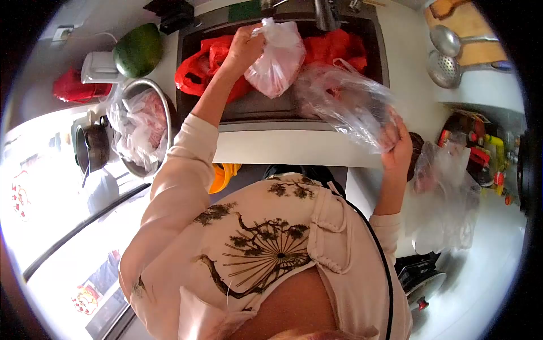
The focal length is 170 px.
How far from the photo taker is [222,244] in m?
0.172

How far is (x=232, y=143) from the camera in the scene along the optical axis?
1.032 m

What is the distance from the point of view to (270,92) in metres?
0.395

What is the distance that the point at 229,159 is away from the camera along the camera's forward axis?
1031 millimetres

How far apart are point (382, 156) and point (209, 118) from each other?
354mm

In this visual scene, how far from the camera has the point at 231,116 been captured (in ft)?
1.928

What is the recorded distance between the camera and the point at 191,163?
0.992 feet

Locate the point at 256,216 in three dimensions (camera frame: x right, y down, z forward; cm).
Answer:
(-1.5, 5.5, 21.9)

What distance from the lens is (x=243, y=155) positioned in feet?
3.382

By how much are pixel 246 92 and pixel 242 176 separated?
0.767 m

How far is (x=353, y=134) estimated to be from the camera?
0.345 m

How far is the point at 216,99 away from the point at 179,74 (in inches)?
7.34

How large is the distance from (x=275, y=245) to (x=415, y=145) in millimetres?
479

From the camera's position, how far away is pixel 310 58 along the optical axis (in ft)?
1.426

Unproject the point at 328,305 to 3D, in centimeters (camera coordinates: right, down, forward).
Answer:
(6.3, 13.7, 13.3)

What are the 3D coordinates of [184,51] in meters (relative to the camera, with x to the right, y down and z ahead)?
(-0.293, -0.430, 0.444)

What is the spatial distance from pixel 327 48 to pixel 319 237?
525mm
